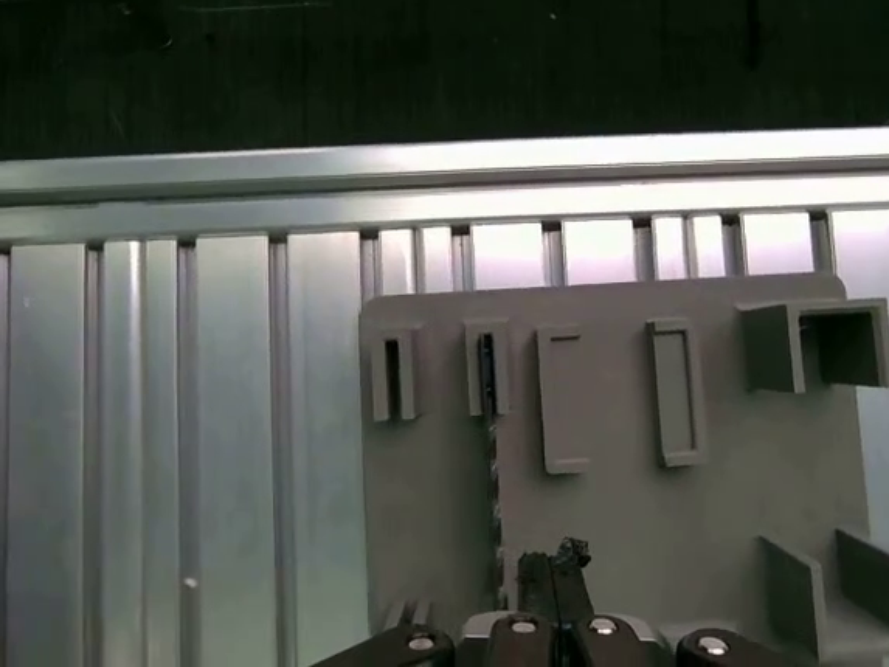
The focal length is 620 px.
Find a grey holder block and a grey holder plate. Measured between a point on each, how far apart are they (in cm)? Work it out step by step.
Grey holder block: at (835, 340), depth ≈ 24.6 cm
Grey holder plate: at (677, 425), depth ≈ 24.5 cm
Gap across the image ≈ 7.3 cm
Depth gap = 24.6 - 24.5 = 0.1 cm
Distance = √(gap across the image² + depth gap²) = √(7.3² + 0.1²) = 7.3 cm
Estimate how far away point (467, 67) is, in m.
1.054
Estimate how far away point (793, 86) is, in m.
1.082
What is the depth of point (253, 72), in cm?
104.7
